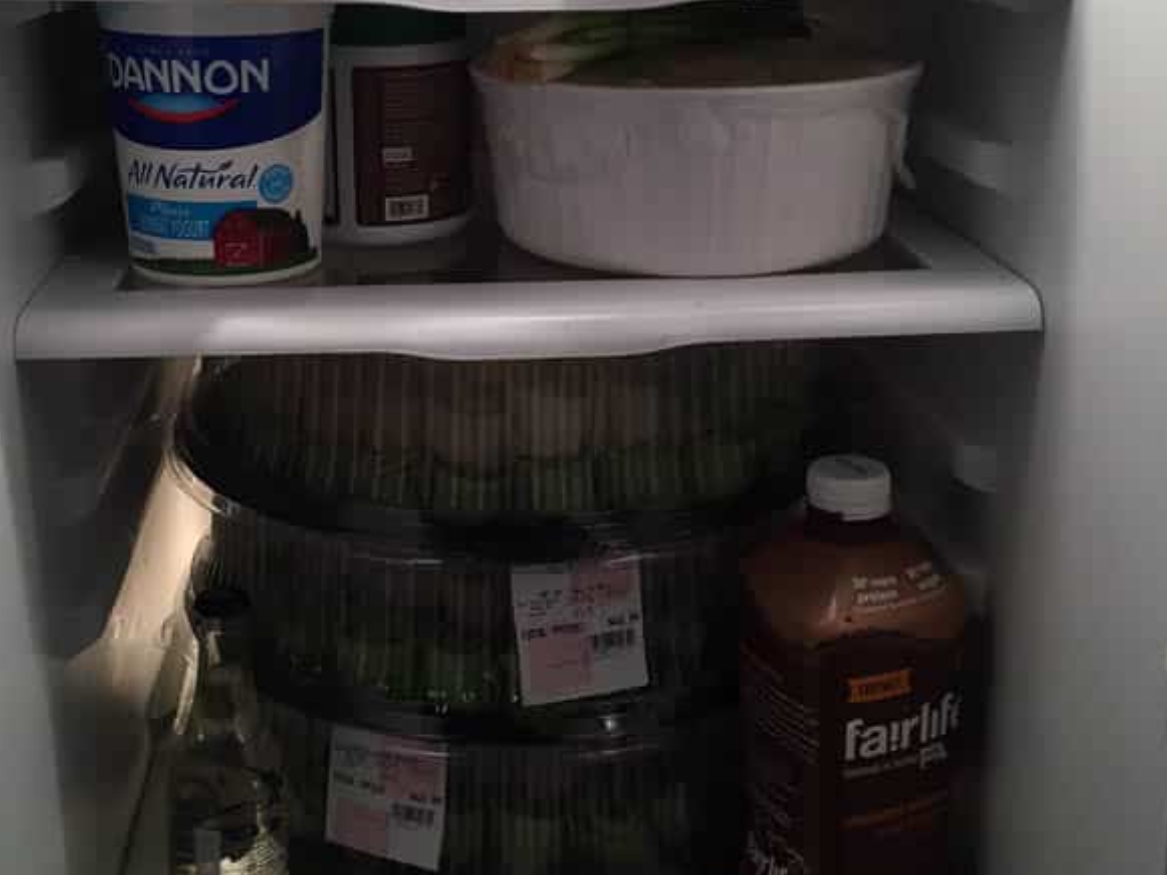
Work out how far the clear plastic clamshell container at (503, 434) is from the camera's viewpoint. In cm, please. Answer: 116.0 cm or so.
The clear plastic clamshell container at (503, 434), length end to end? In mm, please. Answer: Around 320 mm, longest side.
